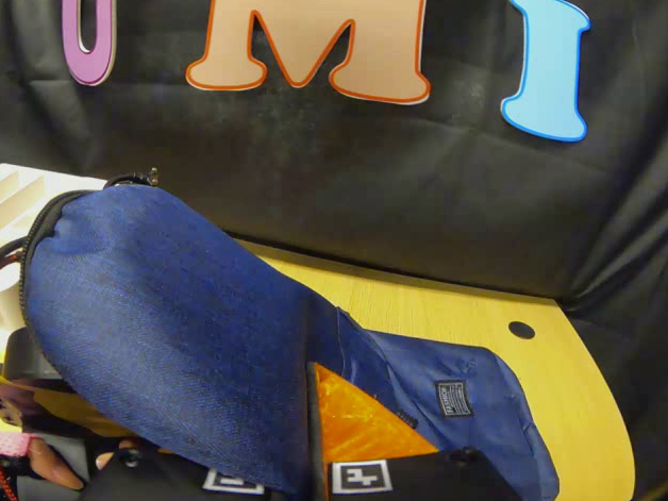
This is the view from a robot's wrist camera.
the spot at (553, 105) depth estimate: 16 inches
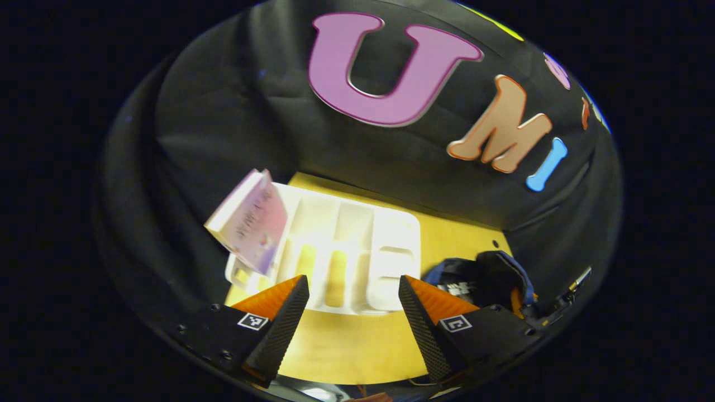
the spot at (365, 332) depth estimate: 13 inches
